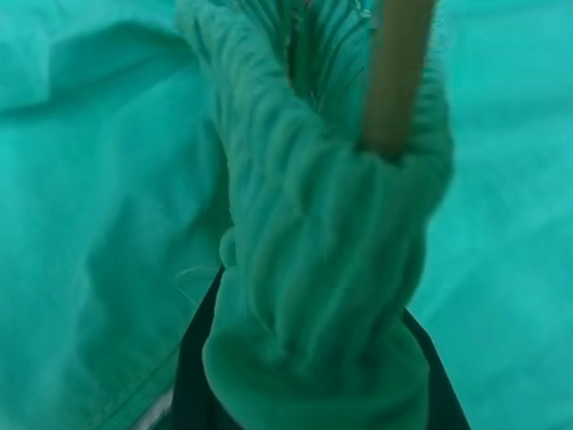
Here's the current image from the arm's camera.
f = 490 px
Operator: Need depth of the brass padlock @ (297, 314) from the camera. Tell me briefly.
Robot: This image doesn't seem to have a brass padlock in it.
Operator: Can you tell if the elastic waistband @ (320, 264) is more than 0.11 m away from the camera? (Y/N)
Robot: N
